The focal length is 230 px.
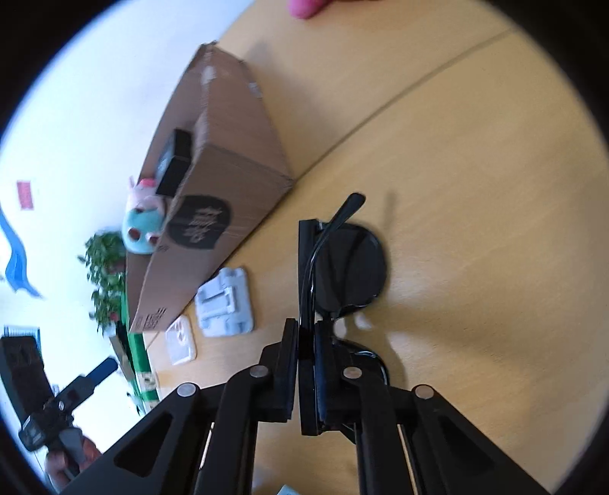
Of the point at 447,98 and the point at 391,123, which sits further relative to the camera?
the point at 391,123

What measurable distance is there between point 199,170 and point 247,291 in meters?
0.113

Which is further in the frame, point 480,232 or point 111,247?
point 111,247

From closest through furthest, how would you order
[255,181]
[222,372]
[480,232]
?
[480,232]
[255,181]
[222,372]

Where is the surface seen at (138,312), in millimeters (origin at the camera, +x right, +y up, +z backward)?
(-228, -68, -257)

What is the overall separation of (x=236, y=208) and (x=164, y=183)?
277mm

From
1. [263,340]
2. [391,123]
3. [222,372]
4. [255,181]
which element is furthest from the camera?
[222,372]

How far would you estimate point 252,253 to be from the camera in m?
0.199

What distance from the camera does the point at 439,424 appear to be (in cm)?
4.7

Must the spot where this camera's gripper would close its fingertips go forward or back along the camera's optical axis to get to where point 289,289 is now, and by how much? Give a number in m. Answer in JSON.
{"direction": "forward", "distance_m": 0.038}

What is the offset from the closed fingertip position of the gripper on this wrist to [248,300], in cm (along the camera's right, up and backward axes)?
(-5.0, 0.3, -6.7)

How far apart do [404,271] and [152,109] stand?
0.960m

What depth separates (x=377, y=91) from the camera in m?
0.121

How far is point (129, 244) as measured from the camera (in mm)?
353

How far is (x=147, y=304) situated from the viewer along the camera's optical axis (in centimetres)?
24.7

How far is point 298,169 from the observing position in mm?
166

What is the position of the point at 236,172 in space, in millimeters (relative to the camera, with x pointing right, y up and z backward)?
(-42, 56, -133)

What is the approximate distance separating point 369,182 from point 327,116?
0.229ft

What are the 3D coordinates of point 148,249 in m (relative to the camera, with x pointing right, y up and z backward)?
(-0.305, 0.026, -0.383)

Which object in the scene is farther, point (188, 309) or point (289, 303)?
point (188, 309)

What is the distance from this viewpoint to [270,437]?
0.171 metres

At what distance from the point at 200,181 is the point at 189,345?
0.244 metres

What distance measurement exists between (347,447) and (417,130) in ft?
0.661

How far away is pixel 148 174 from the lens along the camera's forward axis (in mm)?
406

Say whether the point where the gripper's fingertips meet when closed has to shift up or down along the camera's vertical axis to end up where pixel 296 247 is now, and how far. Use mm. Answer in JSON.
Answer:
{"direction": "up", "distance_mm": 47}

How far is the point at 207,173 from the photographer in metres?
0.123

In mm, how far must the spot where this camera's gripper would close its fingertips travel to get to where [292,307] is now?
37
